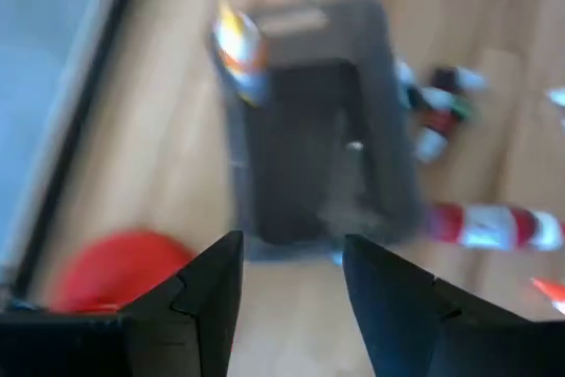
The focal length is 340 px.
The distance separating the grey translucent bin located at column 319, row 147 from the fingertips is 227 mm.
